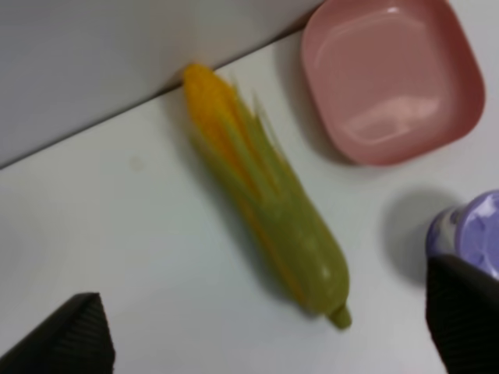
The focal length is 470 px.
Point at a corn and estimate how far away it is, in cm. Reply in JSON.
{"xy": [288, 252], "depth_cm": 30.1}
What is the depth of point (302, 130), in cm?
35.0
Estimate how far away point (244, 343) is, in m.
0.309
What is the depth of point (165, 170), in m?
0.315
